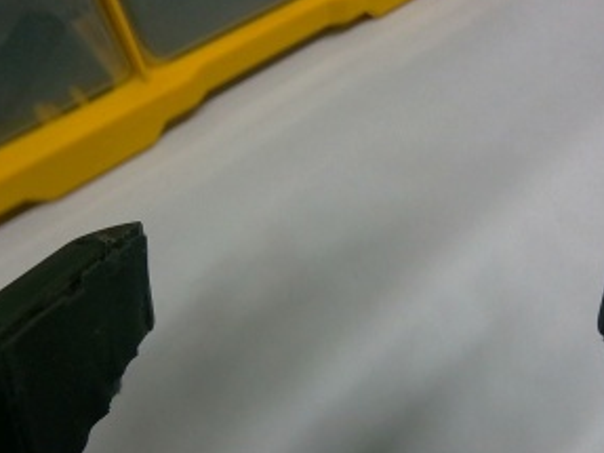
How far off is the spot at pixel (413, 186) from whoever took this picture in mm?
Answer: 191 millimeters
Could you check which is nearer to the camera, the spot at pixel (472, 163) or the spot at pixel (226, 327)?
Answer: The spot at pixel (226, 327)
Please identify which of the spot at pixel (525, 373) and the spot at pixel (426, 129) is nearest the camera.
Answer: The spot at pixel (525, 373)
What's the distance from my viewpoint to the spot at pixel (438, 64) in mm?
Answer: 231 millimeters
